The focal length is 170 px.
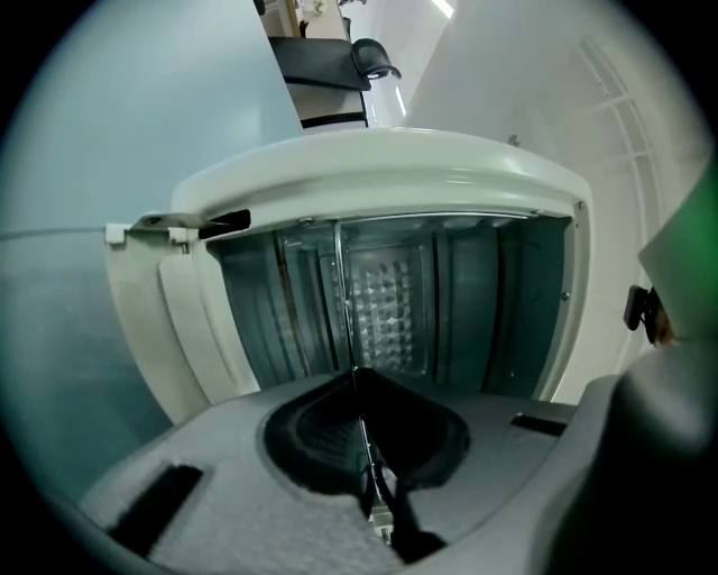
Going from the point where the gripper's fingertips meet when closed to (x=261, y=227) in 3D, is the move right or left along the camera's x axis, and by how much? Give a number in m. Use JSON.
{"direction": "left", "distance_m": 0.044}

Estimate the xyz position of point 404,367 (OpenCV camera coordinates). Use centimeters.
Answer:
(10.2, 18.3, 34.5)

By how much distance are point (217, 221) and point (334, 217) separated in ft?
0.166

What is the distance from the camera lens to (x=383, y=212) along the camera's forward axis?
0.254 ft

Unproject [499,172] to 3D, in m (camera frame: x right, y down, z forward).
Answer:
(0.057, -0.045, 0.049)

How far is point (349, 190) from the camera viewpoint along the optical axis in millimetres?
53

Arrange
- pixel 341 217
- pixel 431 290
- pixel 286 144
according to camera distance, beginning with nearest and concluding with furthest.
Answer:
pixel 286 144
pixel 341 217
pixel 431 290

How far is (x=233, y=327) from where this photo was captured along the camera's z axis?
0.227 feet

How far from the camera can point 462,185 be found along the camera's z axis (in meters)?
0.054

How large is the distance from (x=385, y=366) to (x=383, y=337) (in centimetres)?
7.2

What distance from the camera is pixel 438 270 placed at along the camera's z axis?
0.263 metres

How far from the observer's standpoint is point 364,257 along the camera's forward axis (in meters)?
0.299

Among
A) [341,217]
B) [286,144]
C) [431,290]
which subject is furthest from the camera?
[431,290]

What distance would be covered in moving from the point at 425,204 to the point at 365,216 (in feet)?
0.106

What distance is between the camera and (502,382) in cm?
13.6

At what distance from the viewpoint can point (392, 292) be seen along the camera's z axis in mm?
315

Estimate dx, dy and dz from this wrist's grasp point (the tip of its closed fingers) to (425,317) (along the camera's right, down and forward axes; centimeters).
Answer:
(12.5, 1.0, 20.6)

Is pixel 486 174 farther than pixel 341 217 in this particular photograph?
No

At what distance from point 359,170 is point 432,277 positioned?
26.6cm

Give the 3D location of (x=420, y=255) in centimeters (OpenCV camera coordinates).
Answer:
(11.4, -5.4, 29.8)

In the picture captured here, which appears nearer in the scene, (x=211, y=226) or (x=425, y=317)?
(x=211, y=226)

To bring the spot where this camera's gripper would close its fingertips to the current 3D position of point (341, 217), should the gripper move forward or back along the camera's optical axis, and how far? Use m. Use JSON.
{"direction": "back", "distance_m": 0.033}

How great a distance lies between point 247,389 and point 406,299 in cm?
28.7

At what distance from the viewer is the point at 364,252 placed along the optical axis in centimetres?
29.7

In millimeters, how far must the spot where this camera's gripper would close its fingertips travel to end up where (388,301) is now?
215

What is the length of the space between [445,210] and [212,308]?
12.0 centimetres
